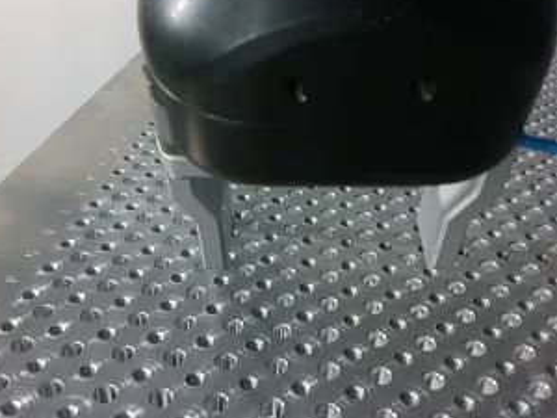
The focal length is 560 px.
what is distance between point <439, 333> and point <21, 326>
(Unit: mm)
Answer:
Approximately 173 millimetres.
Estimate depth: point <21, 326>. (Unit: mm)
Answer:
Close to 231 millimetres.
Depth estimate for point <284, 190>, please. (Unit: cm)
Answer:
Maybe 33.8 centimetres.
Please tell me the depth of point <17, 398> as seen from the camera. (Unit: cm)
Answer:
It's about 19.9 centimetres away.
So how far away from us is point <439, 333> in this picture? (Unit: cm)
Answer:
It's 23.7 centimetres away.
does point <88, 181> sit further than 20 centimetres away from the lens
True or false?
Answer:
True.
